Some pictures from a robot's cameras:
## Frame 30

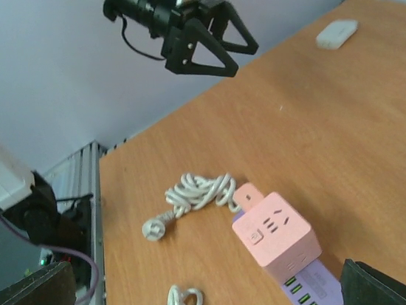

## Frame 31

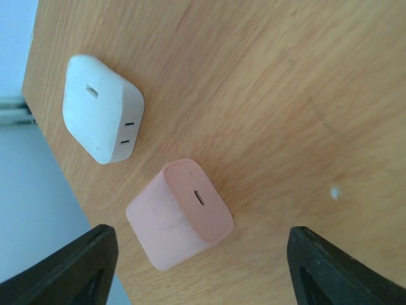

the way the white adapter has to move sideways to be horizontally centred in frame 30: left.
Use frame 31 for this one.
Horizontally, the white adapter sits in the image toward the left.
